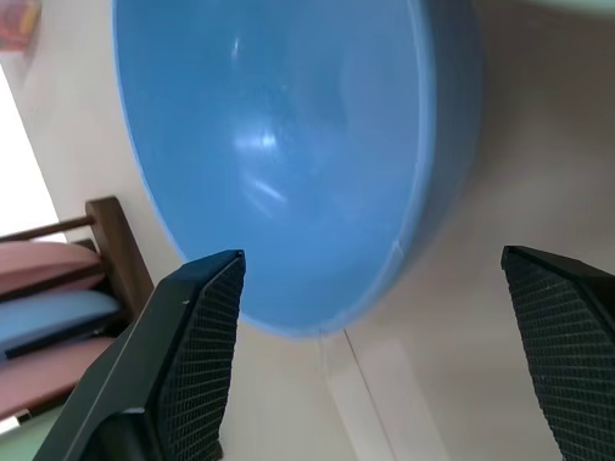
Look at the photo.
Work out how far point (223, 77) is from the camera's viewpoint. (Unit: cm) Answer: 18.8 centimetres
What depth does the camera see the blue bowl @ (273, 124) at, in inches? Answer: 7.5 inches
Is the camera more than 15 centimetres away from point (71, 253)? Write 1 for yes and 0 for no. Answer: 1
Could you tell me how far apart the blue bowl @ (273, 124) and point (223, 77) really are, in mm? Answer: 27 millimetres
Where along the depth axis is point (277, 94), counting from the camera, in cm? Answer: 18.6 centimetres
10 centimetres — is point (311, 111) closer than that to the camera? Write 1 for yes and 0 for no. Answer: 0
